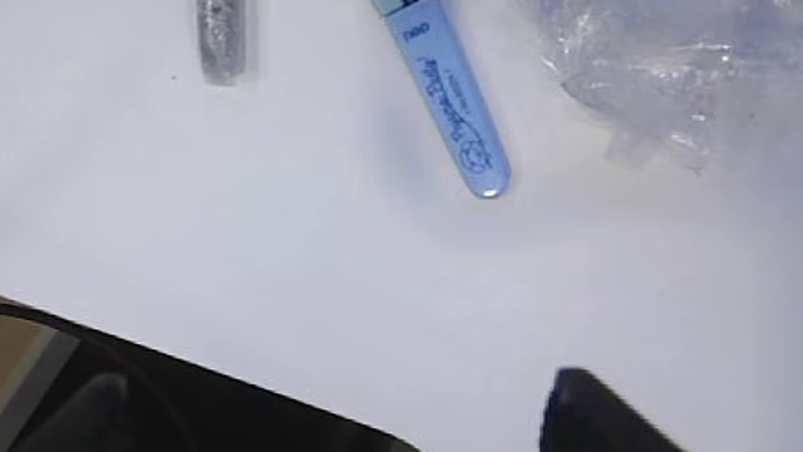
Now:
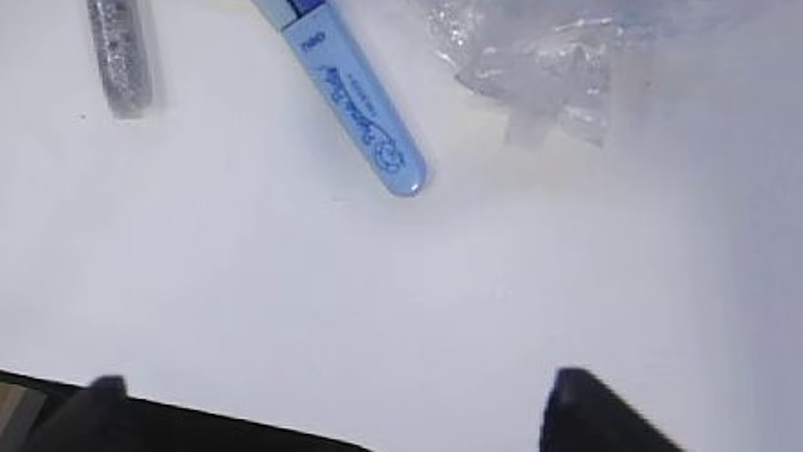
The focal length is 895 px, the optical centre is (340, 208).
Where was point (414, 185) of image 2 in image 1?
[496, 189]
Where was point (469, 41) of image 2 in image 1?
[579, 50]
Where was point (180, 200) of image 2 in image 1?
[259, 173]
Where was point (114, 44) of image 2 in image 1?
[217, 10]
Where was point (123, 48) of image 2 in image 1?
[225, 15]
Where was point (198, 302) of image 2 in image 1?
[262, 276]
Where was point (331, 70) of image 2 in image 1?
[430, 62]
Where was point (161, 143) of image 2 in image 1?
[249, 114]
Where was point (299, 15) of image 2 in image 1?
[405, 3]
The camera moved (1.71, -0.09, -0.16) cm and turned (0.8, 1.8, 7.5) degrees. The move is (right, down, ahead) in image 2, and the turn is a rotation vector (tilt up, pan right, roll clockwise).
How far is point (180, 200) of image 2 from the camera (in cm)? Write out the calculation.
Same point in image 1: (259, 173)
Lens distortion: small
With the camera's turn undone = (259, 173) rotated by (-0.8, -1.8, -7.5) degrees = (228, 198)
Disparity in x = 228 - 180 = 48 px
Pixels from centre = 228 - 340 = -112 px
Depth = (focal length * move right - pixels from centre * move ahead) / disparity = (895 * 1.71 - (-112) * (-0.16)) / 48 = (1530.45 - 17.92) / 48 = 1512.53 / 48 = 31.5 cm
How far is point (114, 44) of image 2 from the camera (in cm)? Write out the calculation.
Same point in image 1: (217, 10)
Lens distortion: small
With the camera's turn undone = (217, 10) rotated by (-0.8, -1.8, -7.5) degrees = (165, 42)
Disparity in x = 165 - 114 = 51 px
Pixels from centre = 165 - 340 = -175 px
Depth = (focal length * move right - pixels from centre * move ahead) / disparity = (895 * 1.71 - (-175) * (-0.16)) / 51 = (1530.45 - 28) / 51 = 1502.45 / 51 = 29.5 cm
